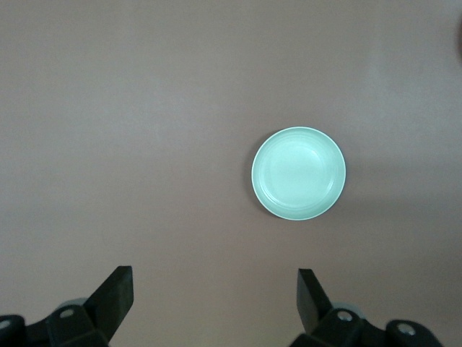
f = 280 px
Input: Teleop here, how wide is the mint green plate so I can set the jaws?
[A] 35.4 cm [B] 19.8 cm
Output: B
